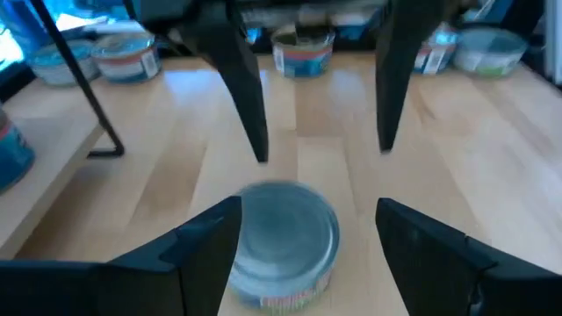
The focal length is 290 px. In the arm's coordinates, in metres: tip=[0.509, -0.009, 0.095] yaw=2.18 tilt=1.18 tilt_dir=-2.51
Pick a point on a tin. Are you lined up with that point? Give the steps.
Tin: pixel (285, 241)
Going straight down, the gripper lands at: (307, 288)
Gap right in the picture ~ -0.012 m
Gap up in the picture ~ 0.025 m
Picture right, in the arm's axes = (cos(yaw), sin(yaw)) = (cos(2.18), sin(2.18)) = (-0.572, 0.820)
Picture up, in the arm's axes = (-sin(yaw), cos(yaw)) = (-0.820, -0.572)
Move = gap right * picture right + gap up * picture up = -0.012 * (-0.572, 0.820) + 0.025 * (-0.820, -0.572) = (-0.014, -0.024) m
Target = tip + move = (0.509, -0.009) + (-0.014, -0.024) = (0.495, -0.033) m
Length of the move = sqrt((-0.014)**2 + (-0.024)**2) = 0.028 m
Lined up (within 0.02 m)? 0.028 >= 0.02, so no
